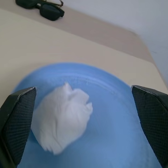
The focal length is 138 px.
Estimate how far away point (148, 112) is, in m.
0.079
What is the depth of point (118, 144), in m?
0.165
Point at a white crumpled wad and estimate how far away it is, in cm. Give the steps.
Location: (62, 120)
Opposite edges: (44, 96), (78, 137)
Size in pixels = sqrt((78 - 44)^2 + (137 - 96)^2) = 53 px
Actual size ≈ 6.6 cm
Distance from the camera = focal length * actual size / size in pixels = 138 * 6.6 / 53 = 17.2 cm
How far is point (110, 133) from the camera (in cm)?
17.3
